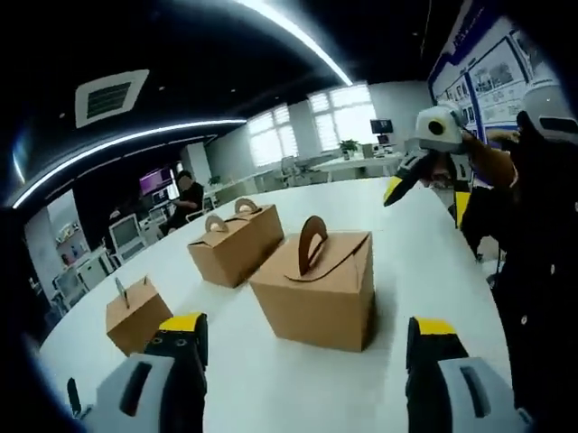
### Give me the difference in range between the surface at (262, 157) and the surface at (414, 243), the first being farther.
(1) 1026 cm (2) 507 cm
2

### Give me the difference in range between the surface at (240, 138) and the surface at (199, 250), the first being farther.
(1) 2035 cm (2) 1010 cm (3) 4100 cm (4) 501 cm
4

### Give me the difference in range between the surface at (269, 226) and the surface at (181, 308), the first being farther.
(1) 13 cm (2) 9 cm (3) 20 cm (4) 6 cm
1

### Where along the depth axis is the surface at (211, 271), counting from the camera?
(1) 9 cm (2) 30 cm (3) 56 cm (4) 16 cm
2

